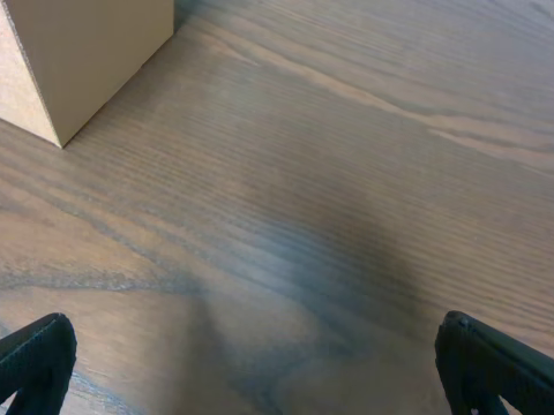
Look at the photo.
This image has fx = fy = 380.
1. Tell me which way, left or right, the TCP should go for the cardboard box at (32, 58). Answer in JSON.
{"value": "left"}
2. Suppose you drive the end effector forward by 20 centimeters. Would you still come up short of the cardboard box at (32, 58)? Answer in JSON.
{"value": false}
